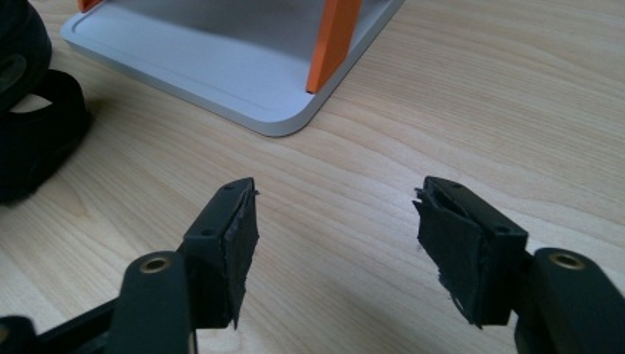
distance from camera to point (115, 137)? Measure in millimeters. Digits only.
208
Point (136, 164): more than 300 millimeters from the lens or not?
No
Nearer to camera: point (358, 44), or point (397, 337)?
point (397, 337)
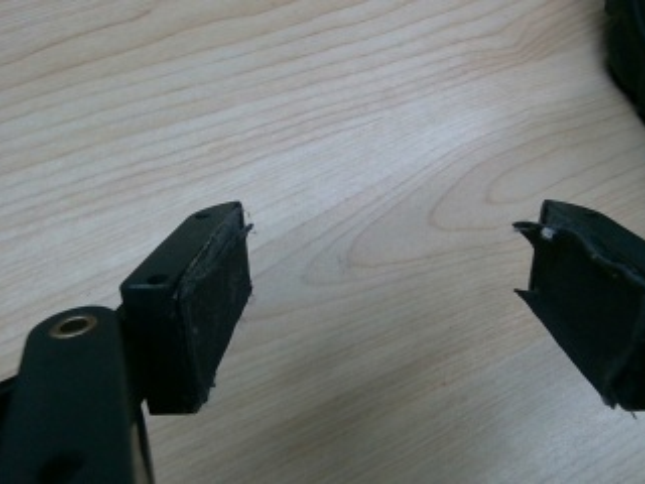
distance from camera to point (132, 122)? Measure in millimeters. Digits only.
160
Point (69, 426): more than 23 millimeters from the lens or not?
Yes
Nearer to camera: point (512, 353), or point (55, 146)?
point (512, 353)
